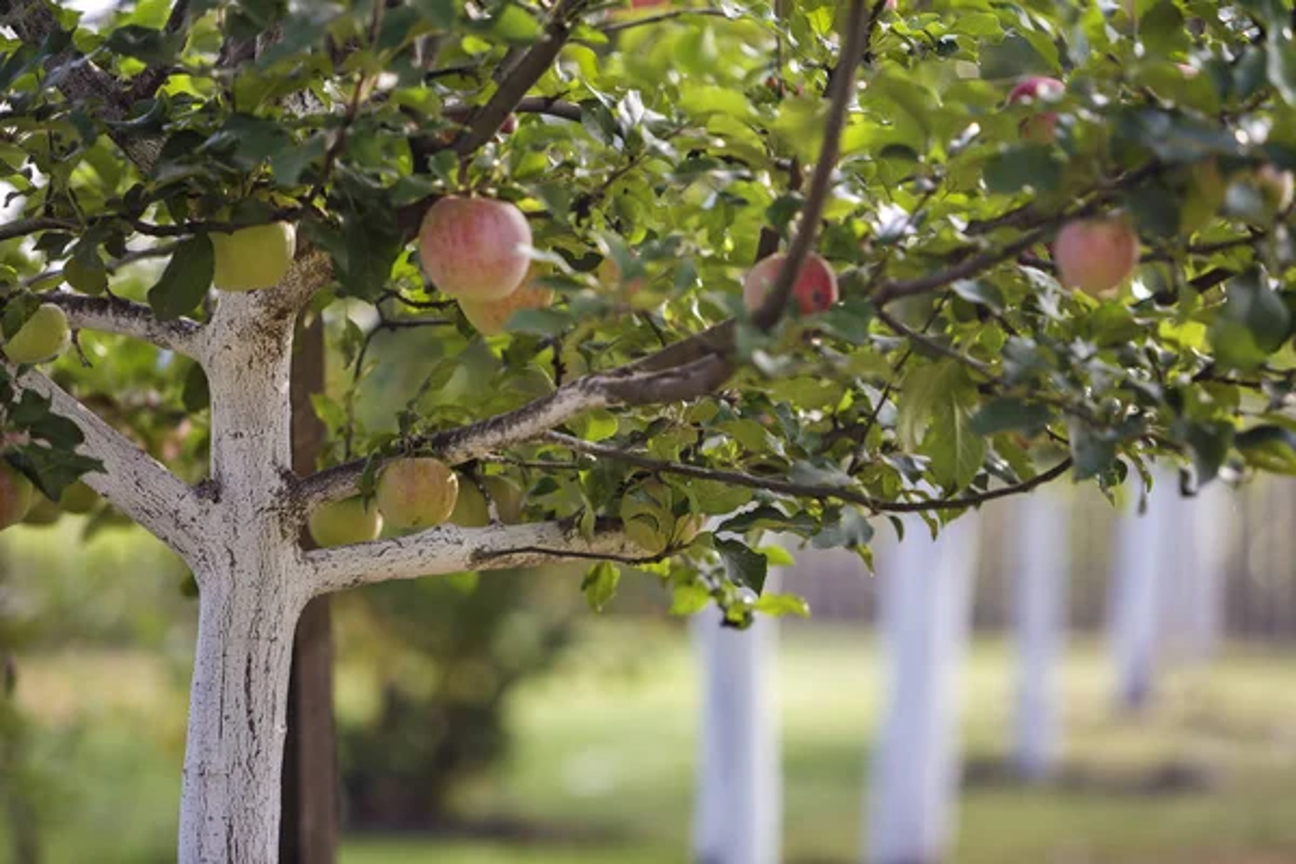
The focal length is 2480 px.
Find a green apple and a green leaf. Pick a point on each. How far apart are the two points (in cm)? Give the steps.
Green apple: pixel (417, 493), depth ≈ 183.7 cm
Green leaf: pixel (184, 279), depth ≈ 170.6 cm
Offset across the image ≈ 21.1 cm
Depth offset = 183.7 − 170.6 = 13.1 cm
Total distance = √(offset across the image² + depth offset²) = √(21.1² + 13.1²) = 24.8 cm
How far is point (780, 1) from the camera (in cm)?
186.6
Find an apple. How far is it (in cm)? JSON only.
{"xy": [476, 247], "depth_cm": 162.9}
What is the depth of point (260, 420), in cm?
188.7
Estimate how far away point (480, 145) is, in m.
1.68
